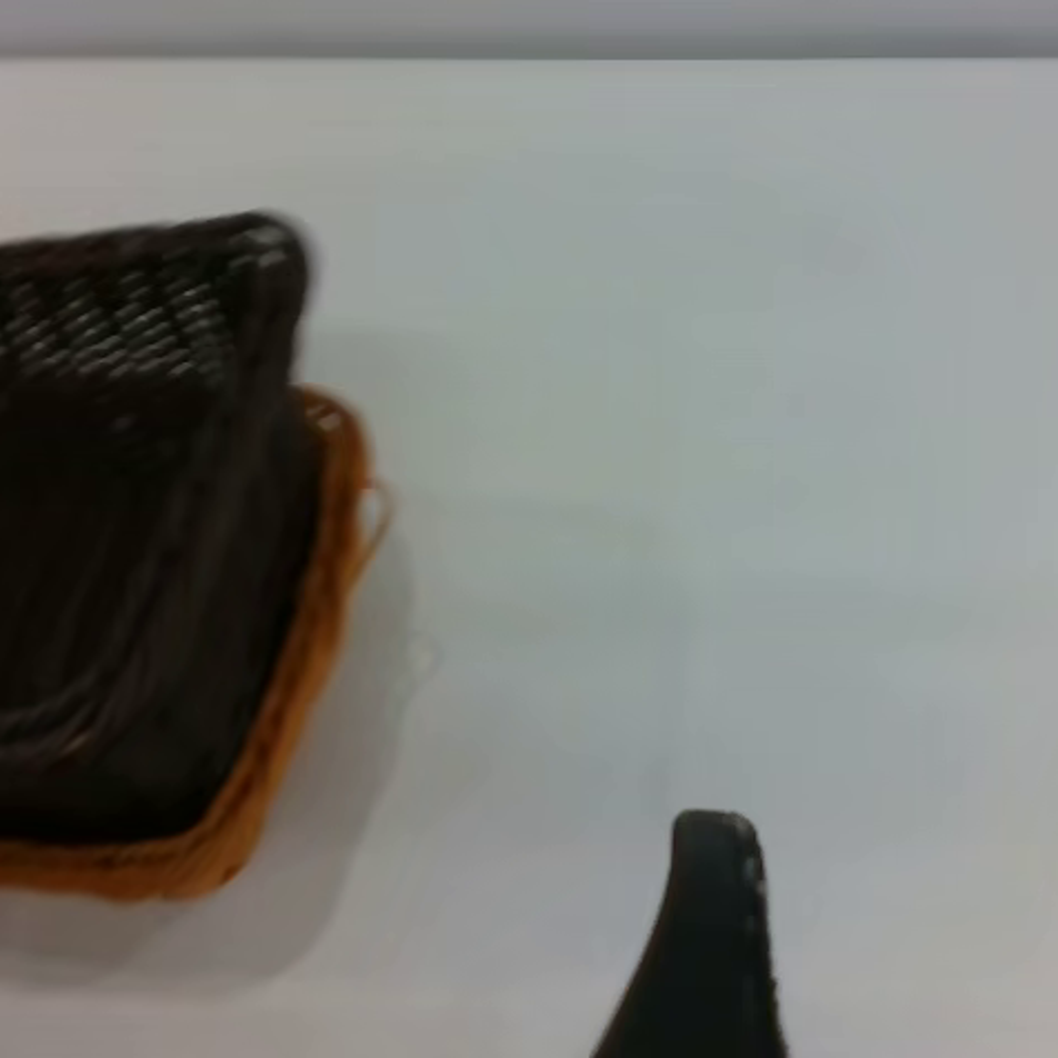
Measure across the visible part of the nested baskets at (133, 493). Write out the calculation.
True size ≈ 21.9 cm
Endpoints: (133, 227), (133, 899)
Size in pixels = 899 - 227 = 672 px
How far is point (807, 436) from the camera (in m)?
0.57
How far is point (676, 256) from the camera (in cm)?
63.1
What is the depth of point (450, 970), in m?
0.46
